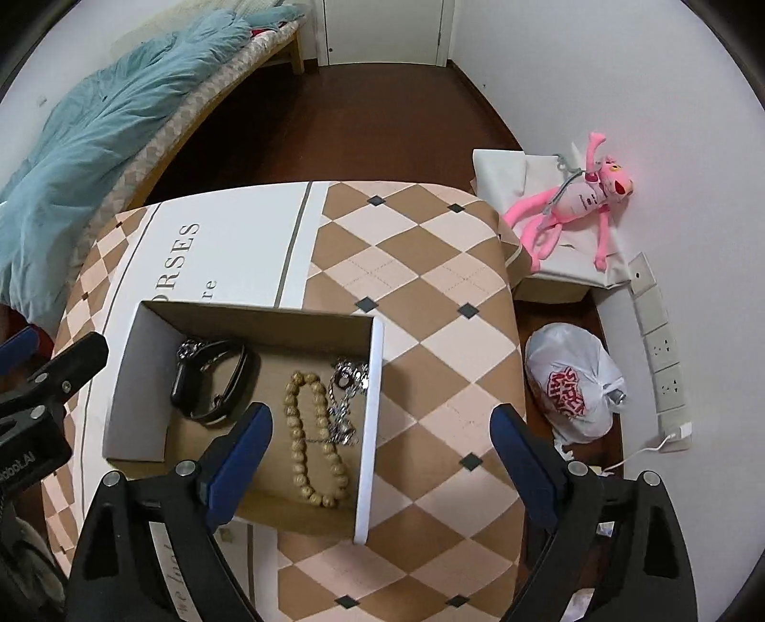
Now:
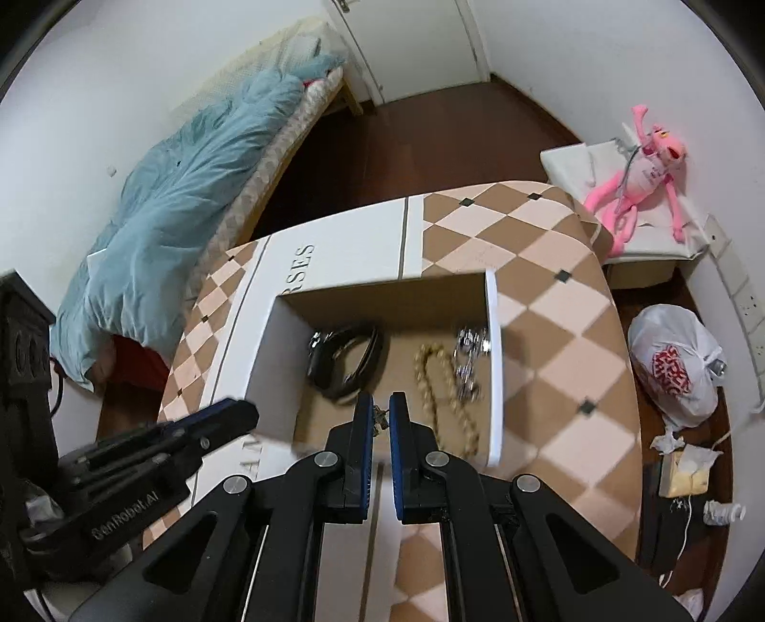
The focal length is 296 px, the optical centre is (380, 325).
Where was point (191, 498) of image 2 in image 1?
[81, 503]
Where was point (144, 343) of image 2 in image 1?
[29, 319]
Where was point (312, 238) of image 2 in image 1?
[199, 215]
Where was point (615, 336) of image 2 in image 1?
[513, 386]
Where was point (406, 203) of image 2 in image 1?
[308, 189]
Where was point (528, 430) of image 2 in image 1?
[404, 480]
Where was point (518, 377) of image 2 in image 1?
[397, 423]
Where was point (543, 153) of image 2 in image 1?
[476, 151]
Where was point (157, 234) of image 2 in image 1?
[50, 191]
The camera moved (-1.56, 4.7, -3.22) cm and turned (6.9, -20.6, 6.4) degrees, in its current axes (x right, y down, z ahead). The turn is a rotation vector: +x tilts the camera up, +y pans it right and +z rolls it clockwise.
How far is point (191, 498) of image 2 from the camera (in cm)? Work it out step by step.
Match in image 1: (81, 503)
Lens distortion: too large to triangulate
Estimated depth ≈ 25.3 cm
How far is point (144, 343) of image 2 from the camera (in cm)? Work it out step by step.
Match in image 1: (29, 319)
Lens distortion: too large to triangulate
Estimated depth ≈ 38.8 cm
